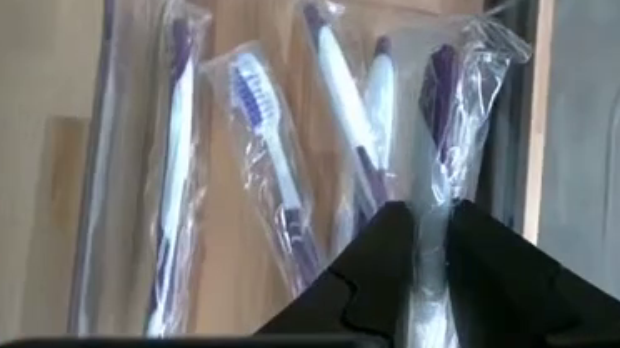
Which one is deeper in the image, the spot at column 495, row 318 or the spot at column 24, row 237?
the spot at column 24, row 237
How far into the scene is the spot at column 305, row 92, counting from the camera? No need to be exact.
21 cm
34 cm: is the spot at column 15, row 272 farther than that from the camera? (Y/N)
N
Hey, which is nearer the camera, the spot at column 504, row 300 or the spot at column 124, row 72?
the spot at column 504, row 300
